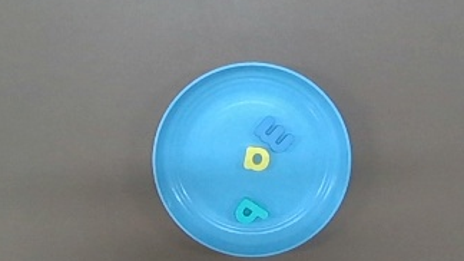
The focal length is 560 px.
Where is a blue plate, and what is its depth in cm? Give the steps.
Location: (252, 155)
Opposite edges: (153, 159), (350, 159)
Size in pixels = 350 − 153 = 197 px
Real size ≈ 19.5 cm
Distance = focal length × real size ÷ size in pixels = 560 × 19.5 ÷ 197 = 55.4 cm
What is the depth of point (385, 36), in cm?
55.8
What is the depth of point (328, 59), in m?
0.561
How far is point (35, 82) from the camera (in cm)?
56.0
